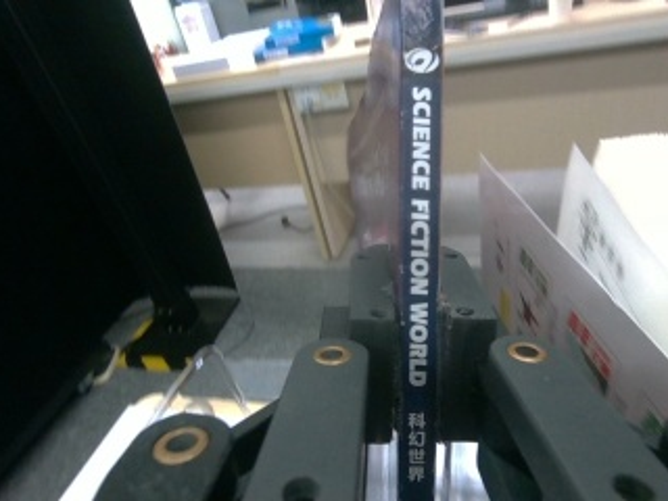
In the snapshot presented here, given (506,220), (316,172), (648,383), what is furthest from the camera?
(316,172)

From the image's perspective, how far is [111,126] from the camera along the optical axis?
4.084 ft

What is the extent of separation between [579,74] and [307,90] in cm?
77.3

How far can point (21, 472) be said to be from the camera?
4.124 feet

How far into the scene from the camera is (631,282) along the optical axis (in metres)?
0.125

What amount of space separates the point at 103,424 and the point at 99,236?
0.553 m

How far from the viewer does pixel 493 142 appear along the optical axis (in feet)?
4.431

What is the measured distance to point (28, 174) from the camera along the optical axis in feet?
3.975

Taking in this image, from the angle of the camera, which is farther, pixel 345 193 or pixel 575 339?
pixel 345 193

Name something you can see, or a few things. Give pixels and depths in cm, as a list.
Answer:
- magazine (418, 155): 7.0 cm

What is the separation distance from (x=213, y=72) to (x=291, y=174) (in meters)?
0.419

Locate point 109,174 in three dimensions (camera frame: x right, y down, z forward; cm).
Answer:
(-61.9, -21.1, 129.6)

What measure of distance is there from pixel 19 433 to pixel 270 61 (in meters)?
1.279

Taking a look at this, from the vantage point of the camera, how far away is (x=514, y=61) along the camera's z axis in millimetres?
1195

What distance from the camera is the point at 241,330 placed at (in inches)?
60.16

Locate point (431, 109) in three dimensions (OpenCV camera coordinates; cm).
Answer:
(1.5, -2.1, 6.8)

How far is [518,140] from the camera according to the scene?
1.326 meters

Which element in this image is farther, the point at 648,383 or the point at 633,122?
the point at 633,122
